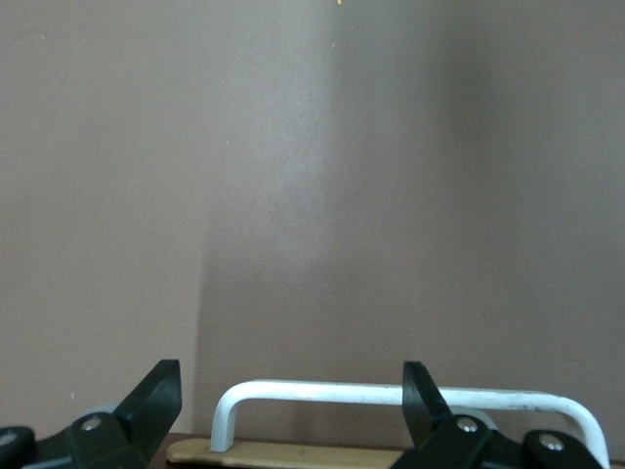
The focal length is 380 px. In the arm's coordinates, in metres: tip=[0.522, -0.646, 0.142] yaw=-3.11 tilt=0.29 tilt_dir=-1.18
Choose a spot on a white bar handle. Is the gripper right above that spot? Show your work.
White bar handle: at (344, 393)
Where the gripper would land: (297, 375)
Error right in the image ~ 0.022 m
Error up in the image ~ -0.010 m
Image right, in the arm's axes = (cos(yaw), sin(yaw)) = (cos(-3.11), sin(-3.11)) = (-1.000, -0.032)
Image up, in the arm's axes = (-sin(yaw), cos(yaw)) = (0.032, -1.000)
Move = error right * image right + error up * image up = 0.022 * (-1.000, -0.032) + (-0.010) * (0.032, -1.000) = (-0.022, 0.009) m
Target = tip + move = (0.522, -0.646) + (-0.022, 0.009) = (0.500, -0.637) m
Length of the move = sqrt((-0.022)**2 + 0.009**2) = 0.024 m
Lined up (within 0.02 m)? 0.024 >= 0.02, so no
